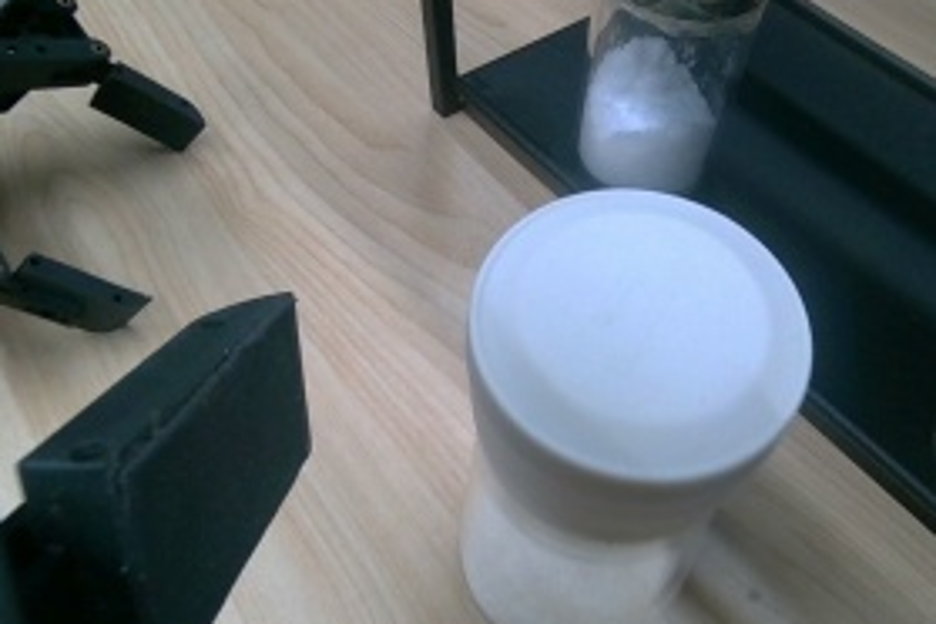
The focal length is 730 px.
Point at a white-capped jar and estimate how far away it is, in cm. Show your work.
Location: (629, 424)
Endpoints: (466, 329), (722, 496)
Span in the image = sqrt((722 - 466)**2 + (496 - 329)**2) = 306 px
True span ~ 5.7 cm
Distance from the camera = focal length * true span / span in the image = 730 * 5.7 / 306 = 13.6 cm
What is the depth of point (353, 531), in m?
0.231
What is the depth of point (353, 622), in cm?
21.5
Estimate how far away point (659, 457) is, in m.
0.129
